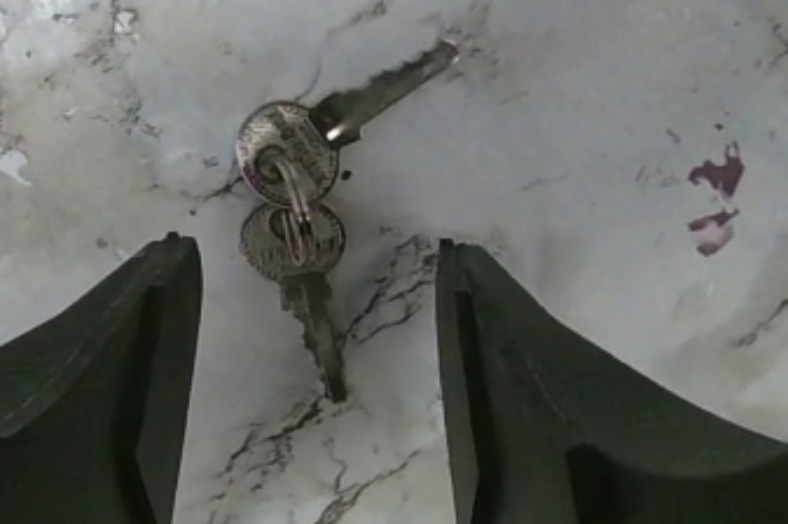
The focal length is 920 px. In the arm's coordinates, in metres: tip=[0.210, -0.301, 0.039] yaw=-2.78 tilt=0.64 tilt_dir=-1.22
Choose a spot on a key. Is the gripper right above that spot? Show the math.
Key: at (300, 136)
Where the gripper would land: (322, 222)
Gap right in the picture ≈ -0.004 m
Gap up in the picture ≈ 0.015 m
Picture right, in the arm's axes = (cos(yaw), sin(yaw)) = (cos(-2.78), sin(-2.78)) = (-0.935, -0.354)
Picture up, in the arm's axes = (-sin(yaw), cos(yaw)) = (0.354, -0.935)
Move = gap right × picture right + gap up × picture up = -0.004 × (-0.935, -0.354) + 0.015 × (0.354, -0.935) = (0.009, -0.013) m
Goal = tip + move = (0.210, -0.301) + (0.009, -0.013) = (0.219, -0.314) m
Distance to move = √(0.009² + (-0.013)²) = 0.016 m
Lined up (within 0.02 m)? 0.016 < 0.02, so yes
